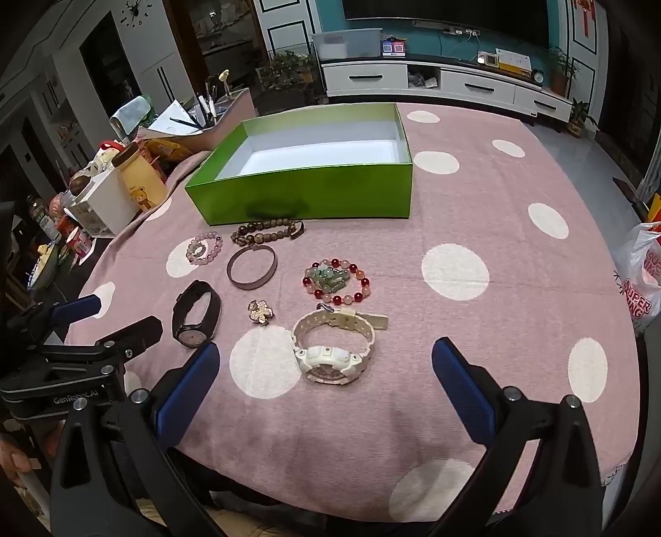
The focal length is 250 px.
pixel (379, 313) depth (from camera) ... 222 millimetres
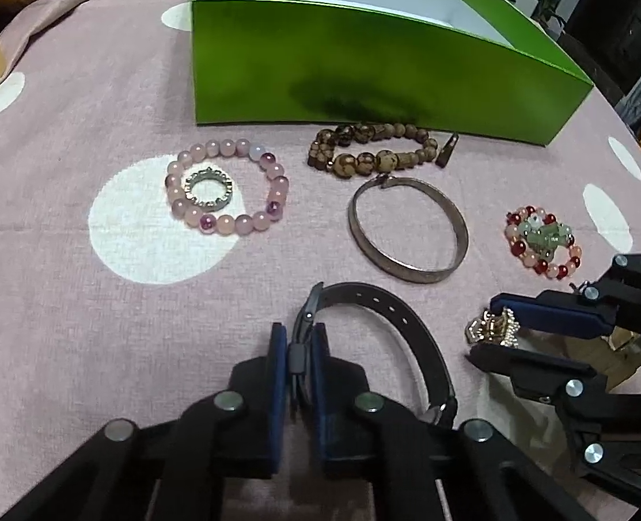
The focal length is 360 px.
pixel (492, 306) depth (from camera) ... 151 millimetres
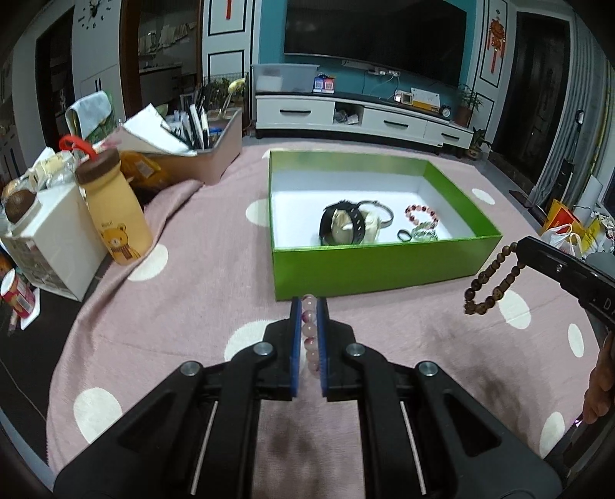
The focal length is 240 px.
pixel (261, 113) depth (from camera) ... 1601 millimetres
